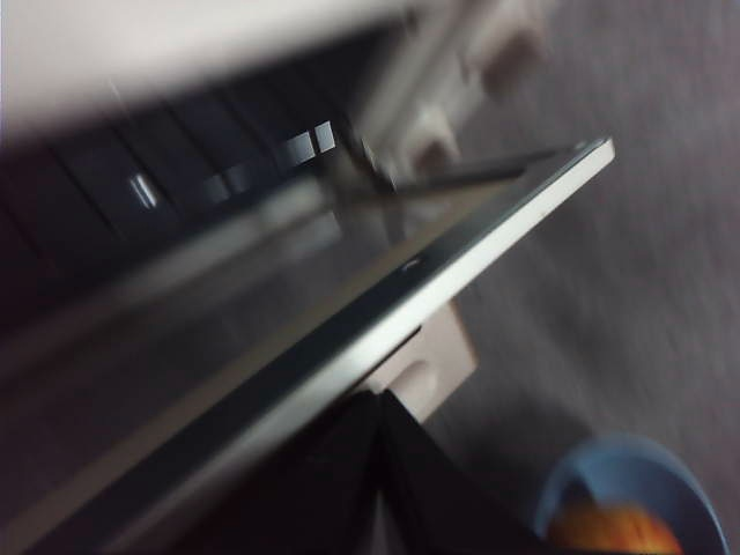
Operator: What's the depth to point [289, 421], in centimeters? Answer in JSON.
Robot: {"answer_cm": 9.6}
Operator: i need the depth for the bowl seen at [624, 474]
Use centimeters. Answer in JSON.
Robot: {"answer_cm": 29.4}
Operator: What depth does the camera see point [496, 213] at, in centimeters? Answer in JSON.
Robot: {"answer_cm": 13.4}
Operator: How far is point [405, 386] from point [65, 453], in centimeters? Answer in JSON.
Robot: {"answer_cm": 18.7}
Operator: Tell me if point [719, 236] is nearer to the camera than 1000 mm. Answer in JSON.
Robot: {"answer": true}
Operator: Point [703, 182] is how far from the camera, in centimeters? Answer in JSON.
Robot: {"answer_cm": 47.9}
